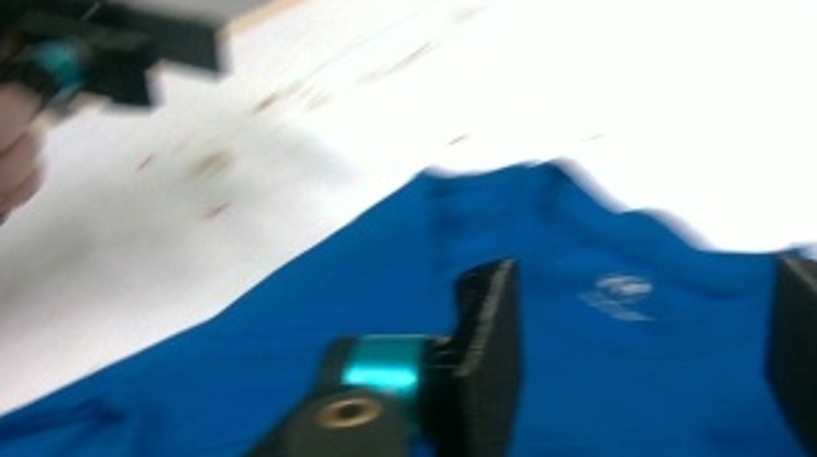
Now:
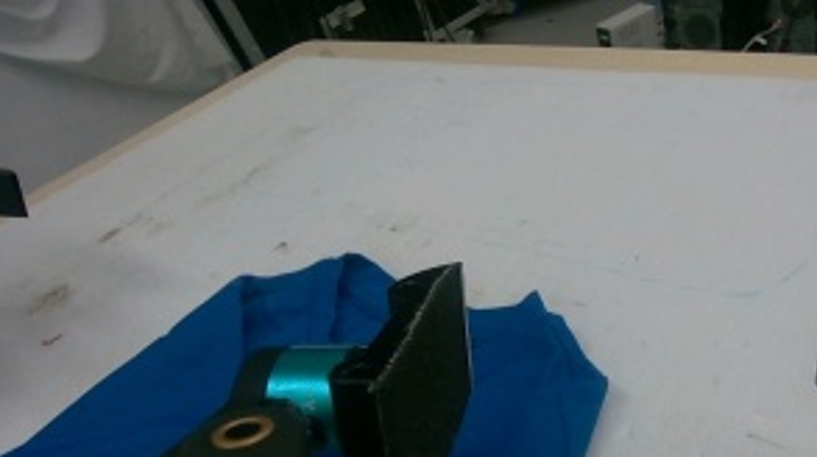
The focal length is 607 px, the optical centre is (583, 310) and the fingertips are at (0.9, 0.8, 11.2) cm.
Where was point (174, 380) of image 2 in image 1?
[359, 278]
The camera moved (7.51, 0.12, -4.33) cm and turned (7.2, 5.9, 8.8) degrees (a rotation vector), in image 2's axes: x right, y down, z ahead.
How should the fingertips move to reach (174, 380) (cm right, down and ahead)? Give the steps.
In image 1: (359, 278)
Lens distortion: small
With the camera's turn undone = (359, 278) rotated by (-7.2, -5.9, -8.8) degrees = (287, 396)
Shift in x = 287 - 174 = 113 px
Pixels from centre = 287 - 583 = -296 px
Depth = (focal length · move right - pixels from centre · move ahead) / shift = (607 · 7.51 - (-296) · (-4.33)) / 113 = (4558.57 - 1281.68) / 113 = 3276.89 / 113 = 29.0 cm
Right of the camera ≈ -19.7 cm
Down from the camera ≈ 3.4 cm
Offset = (right, down, depth) - fingertips = (-19.7, 3.4, 29.0) - (0.9, 0.8, 11.2) = (-20.6, 2.6, 17.8) cm
Between the fingers? no
